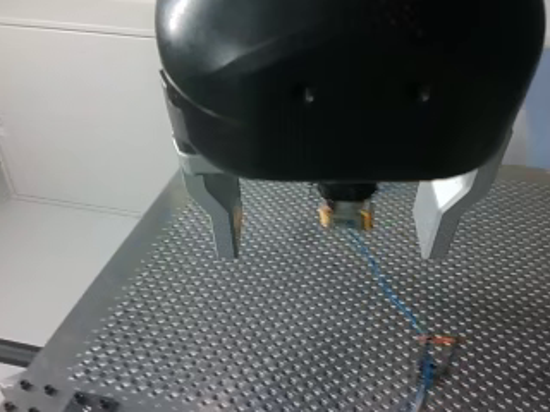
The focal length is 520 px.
Work out whether the point at (79, 103) or the point at (234, 393) is the more distant one.
=> The point at (79, 103) sits farther back.
What's the 3D distance the point at (530, 299) to the point at (234, 393)? (in inches)
=> Looks like 17.1 inches.
How far would I have to move to get from the point at (102, 275) to the point at (119, 218) in a straight line? (in inches)
=> I get 51.7 inches.
Please tell me the depth of the point at (205, 380) as seen from the camera. (in inches)
=> It's about 24.3 inches away.
Estimate the camera's range to the point at (530, 299). (in inches)
=> The depth is 28.6 inches.
The point at (119, 218) nearer to the lens than the point at (102, 275)? True or false?
=> False.
distance camera the point at (260, 311)
(in inches)
=> 27.9 inches or so.
